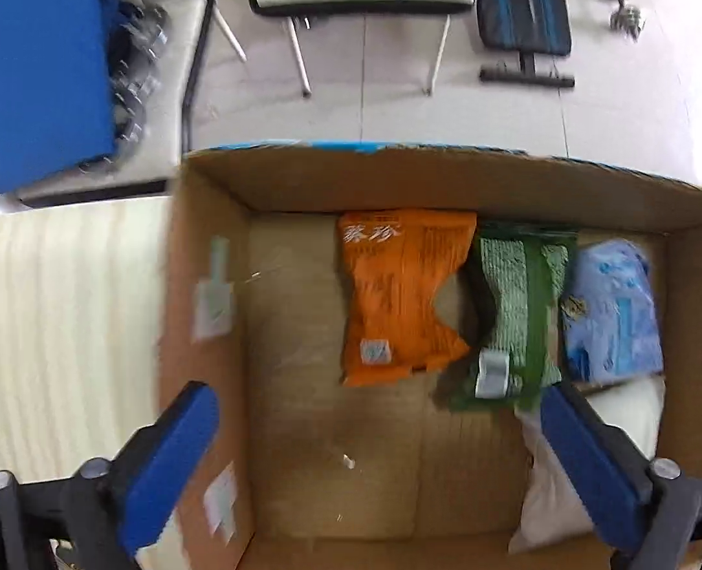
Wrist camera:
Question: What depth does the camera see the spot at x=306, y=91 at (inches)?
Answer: Close to 38.4 in.

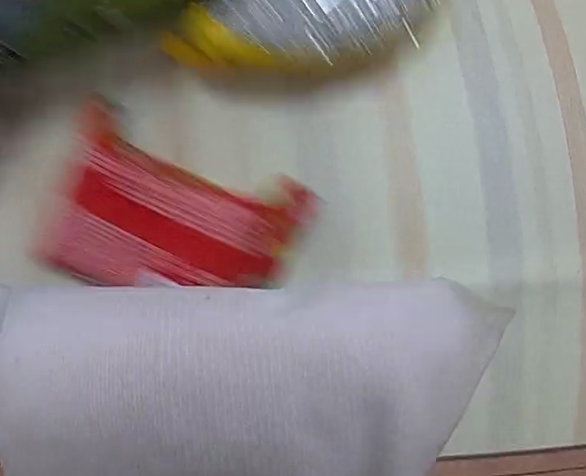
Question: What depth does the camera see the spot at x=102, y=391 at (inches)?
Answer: Close to 2.7 in.

